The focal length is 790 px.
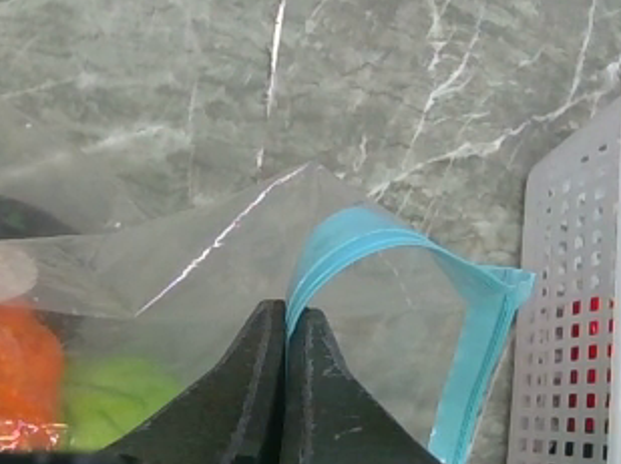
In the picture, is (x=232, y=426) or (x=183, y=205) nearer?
(x=232, y=426)

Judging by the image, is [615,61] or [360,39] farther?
[615,61]

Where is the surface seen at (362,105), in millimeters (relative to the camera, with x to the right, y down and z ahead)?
(26, -63, 391)

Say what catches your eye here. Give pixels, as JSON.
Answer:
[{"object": "bag", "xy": [89, 274]}]

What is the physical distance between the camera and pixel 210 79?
35.1 centimetres

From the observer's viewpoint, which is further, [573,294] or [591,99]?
[591,99]

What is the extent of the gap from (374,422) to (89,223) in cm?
24.4

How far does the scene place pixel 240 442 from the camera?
0.272ft

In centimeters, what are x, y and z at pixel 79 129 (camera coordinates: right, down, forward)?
(-9.3, -4.1, 31.8)

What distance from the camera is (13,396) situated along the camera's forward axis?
0.227 meters

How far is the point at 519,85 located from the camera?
448 millimetres

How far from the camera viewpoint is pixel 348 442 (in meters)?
0.083

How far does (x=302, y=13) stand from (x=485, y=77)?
117 millimetres

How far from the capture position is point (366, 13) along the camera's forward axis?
1.315 ft

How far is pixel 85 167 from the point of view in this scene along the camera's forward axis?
0.317m

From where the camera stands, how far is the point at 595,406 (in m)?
0.322

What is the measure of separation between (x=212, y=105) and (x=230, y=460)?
286 mm

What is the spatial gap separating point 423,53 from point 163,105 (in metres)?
0.150
